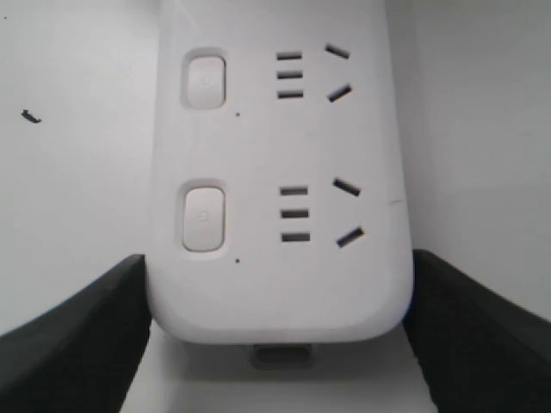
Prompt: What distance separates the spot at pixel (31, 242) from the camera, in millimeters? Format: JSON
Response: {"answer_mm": 144}

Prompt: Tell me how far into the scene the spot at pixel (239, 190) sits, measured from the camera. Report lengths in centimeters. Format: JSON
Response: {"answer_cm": 11.1}

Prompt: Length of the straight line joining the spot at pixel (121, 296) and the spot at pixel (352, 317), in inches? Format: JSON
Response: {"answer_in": 2.1}

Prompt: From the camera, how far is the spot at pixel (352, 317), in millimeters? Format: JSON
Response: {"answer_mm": 101}

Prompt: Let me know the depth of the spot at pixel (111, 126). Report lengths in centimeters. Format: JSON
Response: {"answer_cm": 15.4}

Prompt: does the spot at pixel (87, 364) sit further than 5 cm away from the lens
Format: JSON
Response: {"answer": true}

